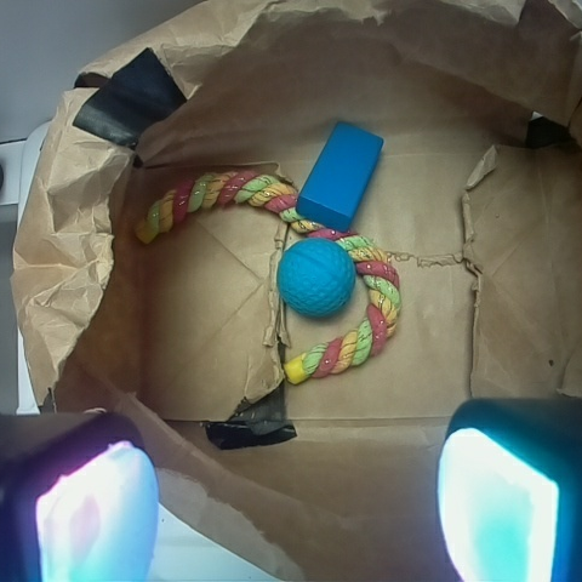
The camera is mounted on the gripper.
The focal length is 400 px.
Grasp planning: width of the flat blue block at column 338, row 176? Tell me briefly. 3.0 centimetres wide.
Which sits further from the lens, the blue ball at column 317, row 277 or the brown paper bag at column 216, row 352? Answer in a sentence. The farther one is the brown paper bag.
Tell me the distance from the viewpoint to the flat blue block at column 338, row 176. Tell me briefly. 21.1 centimetres.
